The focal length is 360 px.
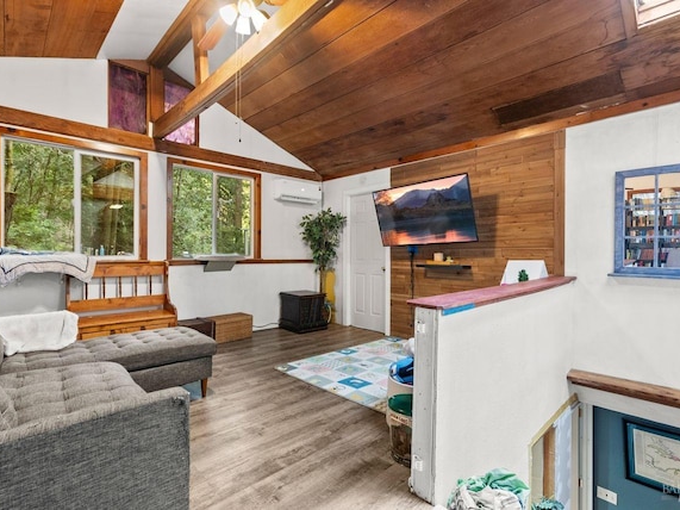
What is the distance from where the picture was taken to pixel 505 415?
2.31 m

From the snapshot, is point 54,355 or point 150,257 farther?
point 150,257

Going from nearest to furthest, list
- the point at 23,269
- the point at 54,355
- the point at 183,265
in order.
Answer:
the point at 54,355 → the point at 23,269 → the point at 183,265

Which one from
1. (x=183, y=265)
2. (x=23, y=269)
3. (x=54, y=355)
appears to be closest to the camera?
(x=54, y=355)

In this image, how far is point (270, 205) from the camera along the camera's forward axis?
548 centimetres

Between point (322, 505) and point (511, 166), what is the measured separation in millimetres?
3637

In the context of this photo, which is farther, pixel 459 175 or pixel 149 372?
pixel 459 175

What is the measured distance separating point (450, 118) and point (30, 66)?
4.32 meters

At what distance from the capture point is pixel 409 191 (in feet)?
14.3

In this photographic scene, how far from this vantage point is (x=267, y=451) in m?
2.12

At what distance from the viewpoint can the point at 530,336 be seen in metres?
2.59

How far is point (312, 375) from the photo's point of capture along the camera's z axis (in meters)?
3.38

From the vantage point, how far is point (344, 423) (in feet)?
8.18

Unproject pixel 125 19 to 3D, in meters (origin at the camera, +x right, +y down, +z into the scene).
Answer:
(-1.96, -2.15, 3.22)

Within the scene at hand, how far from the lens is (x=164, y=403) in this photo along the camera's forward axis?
4.37 feet

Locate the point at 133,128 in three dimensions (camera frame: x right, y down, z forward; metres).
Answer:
(-2.45, -1.51, 4.18)

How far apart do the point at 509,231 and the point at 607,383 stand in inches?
65.0

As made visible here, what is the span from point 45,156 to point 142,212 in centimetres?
104

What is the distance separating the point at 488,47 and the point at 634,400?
337 centimetres

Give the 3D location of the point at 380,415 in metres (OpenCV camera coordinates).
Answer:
(0.29, 1.17, 2.63)

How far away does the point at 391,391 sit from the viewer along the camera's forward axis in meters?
2.36

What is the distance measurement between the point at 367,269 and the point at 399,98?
8.23 feet

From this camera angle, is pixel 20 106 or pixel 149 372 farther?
pixel 20 106
